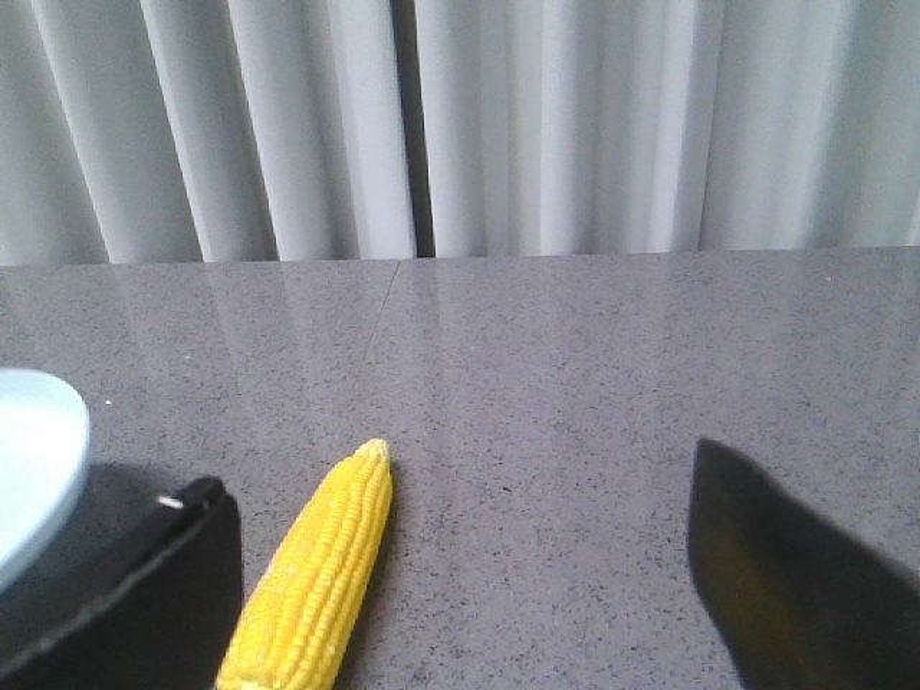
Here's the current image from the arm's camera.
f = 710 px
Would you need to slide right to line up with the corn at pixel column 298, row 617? No
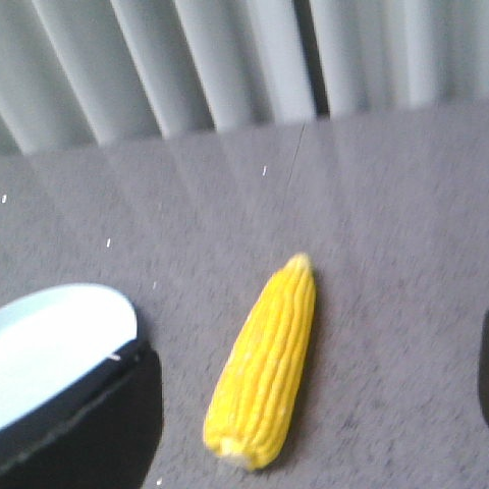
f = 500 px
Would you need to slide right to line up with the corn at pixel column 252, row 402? No
